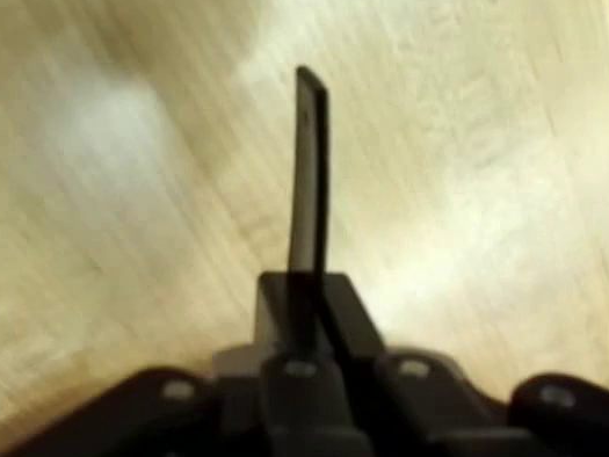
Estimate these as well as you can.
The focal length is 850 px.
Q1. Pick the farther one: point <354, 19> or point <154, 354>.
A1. point <154, 354>

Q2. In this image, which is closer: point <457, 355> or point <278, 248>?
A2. point <278, 248>

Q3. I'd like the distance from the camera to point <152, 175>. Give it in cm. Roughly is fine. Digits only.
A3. 19

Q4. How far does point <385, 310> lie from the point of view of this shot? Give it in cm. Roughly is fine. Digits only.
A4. 24

